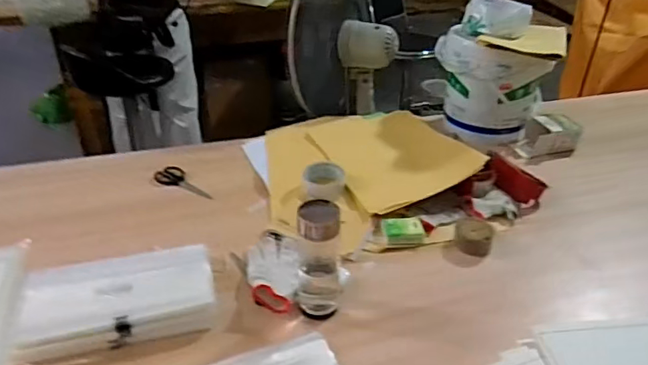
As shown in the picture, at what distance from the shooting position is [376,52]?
139.5cm

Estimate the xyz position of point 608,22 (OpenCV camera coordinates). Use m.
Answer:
(1.083, -0.609, 1.990)

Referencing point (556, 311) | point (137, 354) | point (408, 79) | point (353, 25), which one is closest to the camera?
point (137, 354)

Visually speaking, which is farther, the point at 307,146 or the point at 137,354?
the point at 307,146

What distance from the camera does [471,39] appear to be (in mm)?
1258

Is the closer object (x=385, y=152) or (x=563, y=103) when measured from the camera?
(x=385, y=152)

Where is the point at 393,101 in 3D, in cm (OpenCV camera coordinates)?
(37.5, -43.2, 280.4)

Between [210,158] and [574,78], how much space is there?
5.489ft

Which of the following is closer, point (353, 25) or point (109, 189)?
point (109, 189)

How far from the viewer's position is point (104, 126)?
2510 millimetres

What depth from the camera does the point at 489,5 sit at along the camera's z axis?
48.73 inches

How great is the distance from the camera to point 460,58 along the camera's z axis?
4.091 ft

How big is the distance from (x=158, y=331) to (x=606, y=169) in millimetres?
1219

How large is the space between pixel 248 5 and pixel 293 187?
160.5cm

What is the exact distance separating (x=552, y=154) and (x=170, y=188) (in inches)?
36.25

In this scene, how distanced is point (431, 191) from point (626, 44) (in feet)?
4.620

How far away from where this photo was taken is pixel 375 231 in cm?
101.0

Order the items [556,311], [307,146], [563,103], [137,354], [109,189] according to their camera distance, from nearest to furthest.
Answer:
[137,354]
[556,311]
[109,189]
[307,146]
[563,103]

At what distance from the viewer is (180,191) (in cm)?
113.9

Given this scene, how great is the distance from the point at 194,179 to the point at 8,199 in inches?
14.23

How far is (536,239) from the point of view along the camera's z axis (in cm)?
97.5

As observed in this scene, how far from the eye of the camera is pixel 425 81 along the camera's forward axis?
272.6cm

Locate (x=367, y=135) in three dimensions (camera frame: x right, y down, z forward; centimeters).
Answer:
(10.6, -11.5, 127.1)
